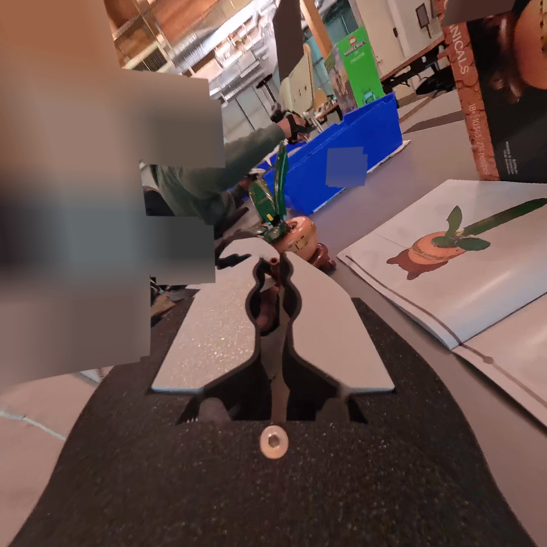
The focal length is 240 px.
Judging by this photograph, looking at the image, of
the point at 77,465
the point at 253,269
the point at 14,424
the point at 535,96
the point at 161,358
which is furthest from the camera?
the point at 535,96

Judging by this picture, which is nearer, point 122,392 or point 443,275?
point 122,392

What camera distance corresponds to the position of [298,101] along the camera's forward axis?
1.064 m

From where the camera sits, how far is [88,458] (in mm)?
50

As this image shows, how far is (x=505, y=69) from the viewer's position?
194 millimetres

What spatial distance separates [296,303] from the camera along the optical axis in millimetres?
94

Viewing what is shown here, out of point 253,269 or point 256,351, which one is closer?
point 256,351

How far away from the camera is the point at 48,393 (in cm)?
18.6

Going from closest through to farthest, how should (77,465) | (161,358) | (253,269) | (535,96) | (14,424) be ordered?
1. (77,465)
2. (161,358)
3. (253,269)
4. (14,424)
5. (535,96)

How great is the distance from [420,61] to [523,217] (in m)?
2.580

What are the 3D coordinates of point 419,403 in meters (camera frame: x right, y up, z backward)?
(0.037, -0.033, -0.059)

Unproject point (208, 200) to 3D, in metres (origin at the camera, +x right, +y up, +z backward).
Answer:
(-0.251, 0.284, -0.940)

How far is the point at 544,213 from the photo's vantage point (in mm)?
189

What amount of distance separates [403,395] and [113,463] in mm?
68

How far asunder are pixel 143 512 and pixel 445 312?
196 mm

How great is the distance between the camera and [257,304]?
0.102 metres

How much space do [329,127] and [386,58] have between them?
607.1 cm

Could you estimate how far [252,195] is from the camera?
35.3 cm

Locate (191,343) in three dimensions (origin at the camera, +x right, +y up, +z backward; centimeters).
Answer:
(-2.6, -2.2, -7.5)

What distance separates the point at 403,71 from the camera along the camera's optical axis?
207.1cm

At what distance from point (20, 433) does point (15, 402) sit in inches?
0.95

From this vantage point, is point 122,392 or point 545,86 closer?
point 122,392
